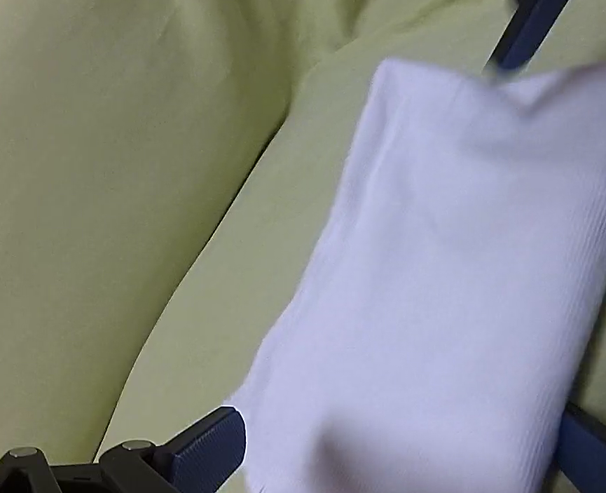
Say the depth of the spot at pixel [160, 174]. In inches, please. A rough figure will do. 24 in
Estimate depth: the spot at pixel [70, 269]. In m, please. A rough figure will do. 0.58 m
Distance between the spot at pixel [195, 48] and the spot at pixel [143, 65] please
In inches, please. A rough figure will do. 3 in
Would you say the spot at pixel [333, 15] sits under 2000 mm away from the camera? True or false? True
